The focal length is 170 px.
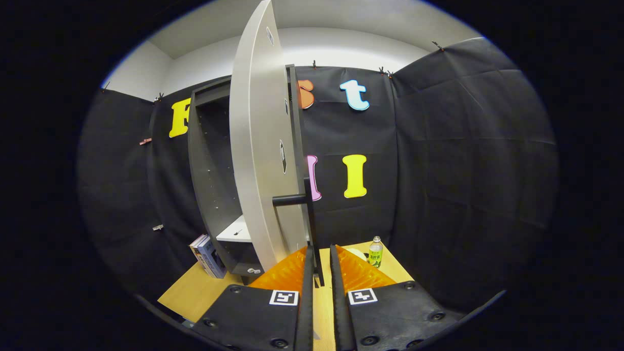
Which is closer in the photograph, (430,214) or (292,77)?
(292,77)

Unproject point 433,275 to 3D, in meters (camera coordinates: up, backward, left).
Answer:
(-0.787, -0.695, -0.818)

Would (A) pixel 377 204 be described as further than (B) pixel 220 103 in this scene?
Yes

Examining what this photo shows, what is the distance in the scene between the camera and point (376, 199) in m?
1.098

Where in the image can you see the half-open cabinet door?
(260,157)

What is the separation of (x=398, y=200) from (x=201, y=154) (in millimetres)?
1240

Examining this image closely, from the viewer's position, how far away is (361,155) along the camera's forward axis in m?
1.060

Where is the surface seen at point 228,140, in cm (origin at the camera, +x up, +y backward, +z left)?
(18.9, -70.1, 39.5)

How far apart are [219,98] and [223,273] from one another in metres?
0.873

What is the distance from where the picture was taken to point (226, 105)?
0.645m

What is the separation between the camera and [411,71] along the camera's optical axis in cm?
77.3

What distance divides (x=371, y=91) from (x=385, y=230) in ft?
3.971

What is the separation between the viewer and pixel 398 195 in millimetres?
1116

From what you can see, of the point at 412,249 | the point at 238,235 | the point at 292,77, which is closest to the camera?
the point at 292,77

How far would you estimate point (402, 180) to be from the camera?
1.064 metres

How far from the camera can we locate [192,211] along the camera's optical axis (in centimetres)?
85.3

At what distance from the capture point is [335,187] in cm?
106.3

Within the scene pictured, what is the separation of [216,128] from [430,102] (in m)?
1.156
